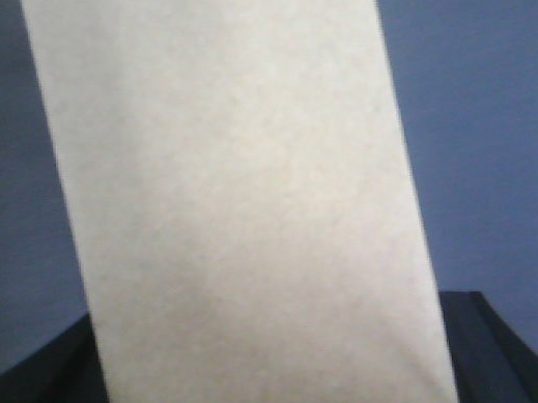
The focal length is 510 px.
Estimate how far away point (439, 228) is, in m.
0.295
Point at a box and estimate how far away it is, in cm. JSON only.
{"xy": [239, 204], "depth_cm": 7.8}
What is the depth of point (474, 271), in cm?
30.1
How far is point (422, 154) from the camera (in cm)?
29.2
